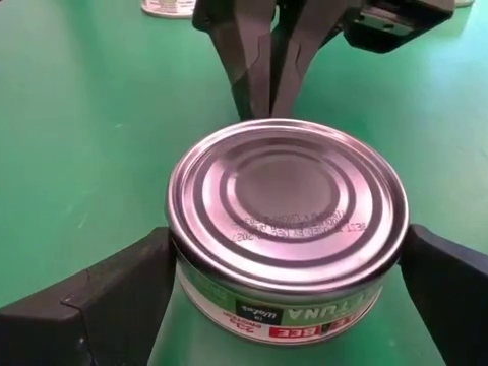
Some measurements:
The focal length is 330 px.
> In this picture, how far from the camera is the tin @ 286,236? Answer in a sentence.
The z-distance from the camera to the tin @ 286,236 is 0.094 m.
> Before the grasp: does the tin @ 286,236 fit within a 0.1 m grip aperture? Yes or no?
Yes.
